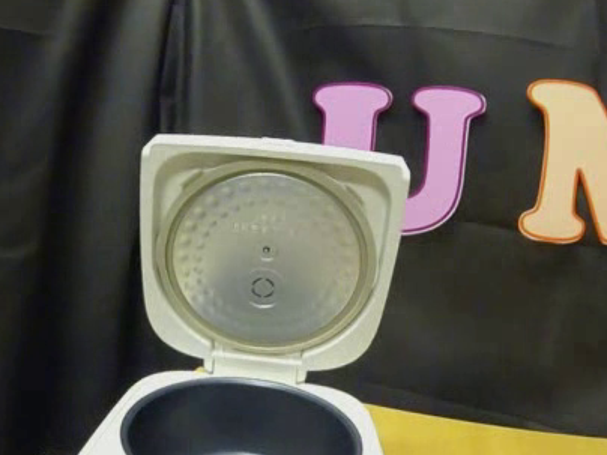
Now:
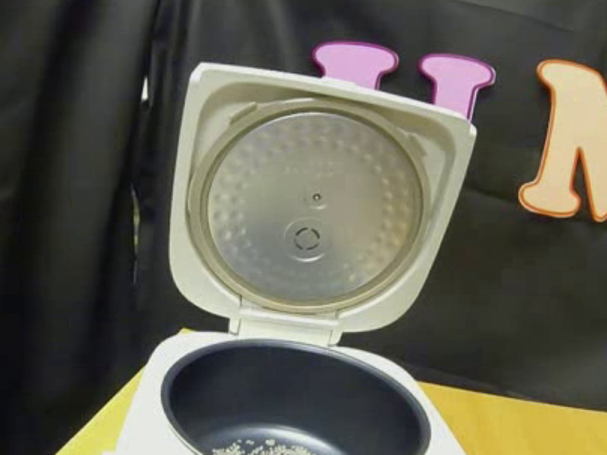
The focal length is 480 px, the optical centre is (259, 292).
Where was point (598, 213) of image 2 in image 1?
[605, 236]
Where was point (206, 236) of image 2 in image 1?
[175, 288]
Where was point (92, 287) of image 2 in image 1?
[117, 328]
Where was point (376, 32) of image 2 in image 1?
[369, 70]
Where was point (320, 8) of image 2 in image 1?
[315, 50]
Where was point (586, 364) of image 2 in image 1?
out of view
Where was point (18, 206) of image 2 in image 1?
[43, 258]
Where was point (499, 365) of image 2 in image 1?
[513, 394]
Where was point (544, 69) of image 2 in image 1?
[535, 91]
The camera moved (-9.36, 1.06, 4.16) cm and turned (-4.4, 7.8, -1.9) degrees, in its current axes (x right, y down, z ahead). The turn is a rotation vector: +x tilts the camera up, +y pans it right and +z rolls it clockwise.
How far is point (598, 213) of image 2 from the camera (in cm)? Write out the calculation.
Same point in image 1: (605, 236)
Lens distortion: too large to triangulate
Depth by eye ~ 67.1 cm
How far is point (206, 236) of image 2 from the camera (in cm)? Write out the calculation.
Same point in image 1: (175, 288)
Lens distortion: too large to triangulate
Depth by eye ~ 38.8 cm
